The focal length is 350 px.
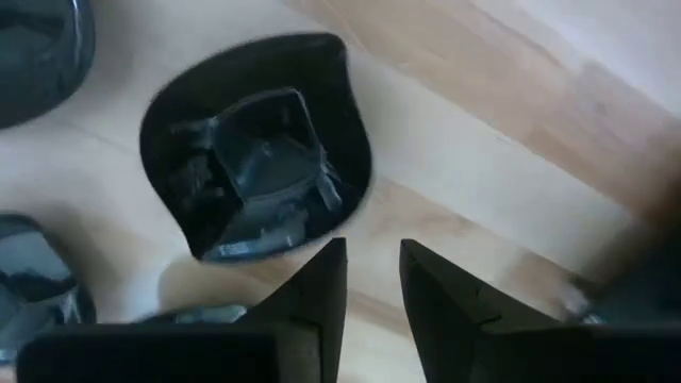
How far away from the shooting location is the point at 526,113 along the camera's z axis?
5.55 inches

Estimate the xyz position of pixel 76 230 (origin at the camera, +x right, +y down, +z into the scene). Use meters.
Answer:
(-0.142, 0.020, 0.184)

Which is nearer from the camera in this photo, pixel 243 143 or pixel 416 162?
pixel 243 143

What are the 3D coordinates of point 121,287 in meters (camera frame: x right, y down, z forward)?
(-0.126, 0.055, 0.198)

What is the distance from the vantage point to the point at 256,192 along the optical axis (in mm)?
130

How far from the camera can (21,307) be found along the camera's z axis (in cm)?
17.8

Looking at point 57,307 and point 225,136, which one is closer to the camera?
point 225,136

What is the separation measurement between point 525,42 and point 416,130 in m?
0.052

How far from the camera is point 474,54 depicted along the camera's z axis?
13.4 centimetres

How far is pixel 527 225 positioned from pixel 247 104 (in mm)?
135

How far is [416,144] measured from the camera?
0.493ft

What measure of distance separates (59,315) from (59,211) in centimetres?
5.4

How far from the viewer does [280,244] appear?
139 mm

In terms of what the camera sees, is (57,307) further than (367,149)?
Yes

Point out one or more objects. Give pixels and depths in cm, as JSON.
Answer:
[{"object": "plate", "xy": [256, 160], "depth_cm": 12.7}]

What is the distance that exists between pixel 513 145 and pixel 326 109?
0.271 feet

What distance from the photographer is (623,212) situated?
155mm

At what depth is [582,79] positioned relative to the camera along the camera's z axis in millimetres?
134
